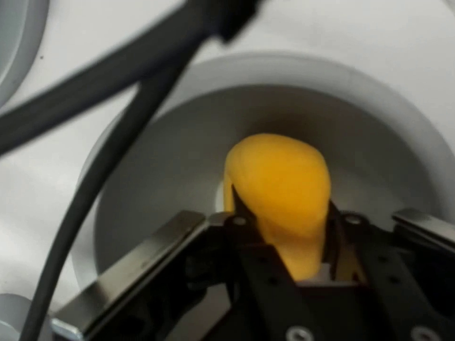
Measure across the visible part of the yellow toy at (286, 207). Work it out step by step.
True size ≈ 4.1 cm
Endpoints: (223, 199), (327, 213)
Size in pixels = √((327 − 223)² + (213 − 199)²) = 105 px
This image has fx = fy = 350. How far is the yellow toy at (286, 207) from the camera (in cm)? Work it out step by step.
Distance = focal length × true size ÷ size in pixels = 350 × 4.1 ÷ 105 = 13.7 cm
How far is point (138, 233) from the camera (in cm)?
15.3
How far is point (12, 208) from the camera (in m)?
0.154
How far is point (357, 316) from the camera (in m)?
0.084
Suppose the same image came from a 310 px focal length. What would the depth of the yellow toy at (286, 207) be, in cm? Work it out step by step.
Distance = focal length × true size ÷ size in pixels = 310 × 4.1 ÷ 105 = 12.1 cm
